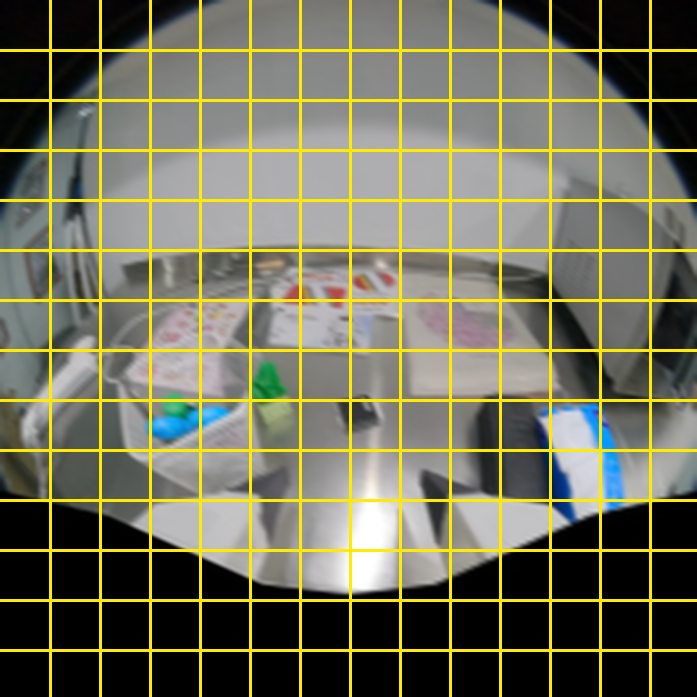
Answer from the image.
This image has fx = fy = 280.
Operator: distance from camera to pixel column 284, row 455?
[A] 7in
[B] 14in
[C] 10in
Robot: C
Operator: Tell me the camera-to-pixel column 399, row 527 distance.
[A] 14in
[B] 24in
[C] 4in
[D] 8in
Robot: D
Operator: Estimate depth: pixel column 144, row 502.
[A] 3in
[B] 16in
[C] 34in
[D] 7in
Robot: D
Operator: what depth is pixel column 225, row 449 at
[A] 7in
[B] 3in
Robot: A
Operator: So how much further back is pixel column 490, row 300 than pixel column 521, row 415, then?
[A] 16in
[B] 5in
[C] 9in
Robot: C
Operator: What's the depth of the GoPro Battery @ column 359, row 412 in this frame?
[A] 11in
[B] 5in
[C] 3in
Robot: A
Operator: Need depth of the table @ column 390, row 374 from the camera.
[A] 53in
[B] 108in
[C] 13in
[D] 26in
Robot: C
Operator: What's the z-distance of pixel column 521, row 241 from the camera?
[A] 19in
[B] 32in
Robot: A
